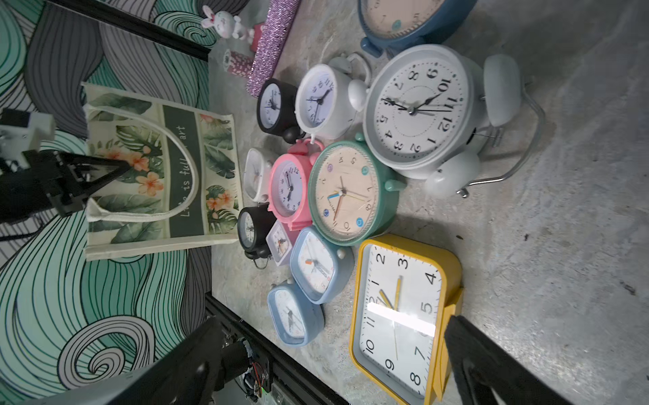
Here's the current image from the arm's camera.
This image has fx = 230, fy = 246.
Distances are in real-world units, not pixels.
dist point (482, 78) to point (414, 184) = 11.0cm
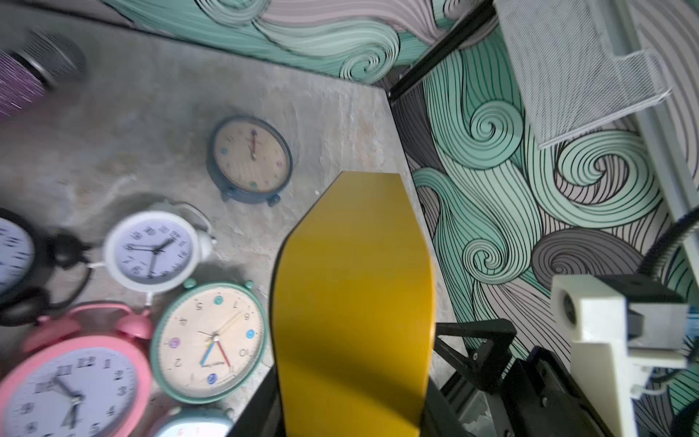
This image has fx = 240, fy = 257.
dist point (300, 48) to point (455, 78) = 37.3cm
